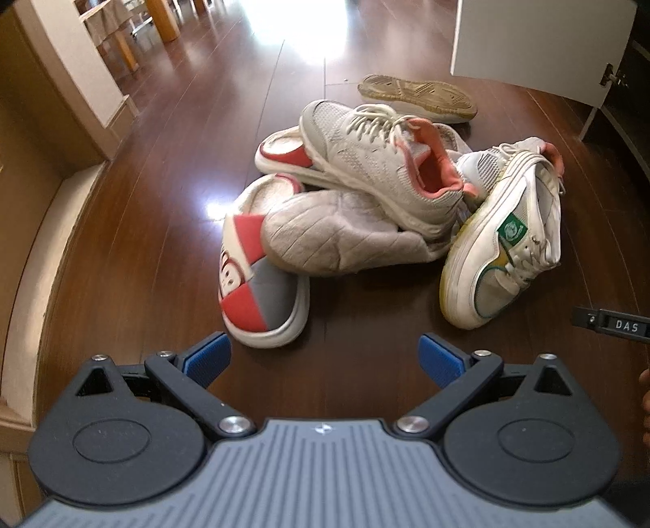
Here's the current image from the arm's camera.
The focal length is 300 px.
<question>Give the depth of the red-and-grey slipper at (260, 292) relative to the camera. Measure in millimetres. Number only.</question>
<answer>343</answer>
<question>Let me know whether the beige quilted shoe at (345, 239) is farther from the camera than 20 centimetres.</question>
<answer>Yep.</answer>
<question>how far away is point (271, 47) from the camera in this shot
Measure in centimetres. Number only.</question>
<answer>80.7</answer>
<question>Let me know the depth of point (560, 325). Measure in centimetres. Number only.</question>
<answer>34.7</answer>
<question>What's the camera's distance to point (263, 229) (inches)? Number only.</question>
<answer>12.7</answer>
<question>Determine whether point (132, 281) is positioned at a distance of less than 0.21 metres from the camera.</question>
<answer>Nope.</answer>
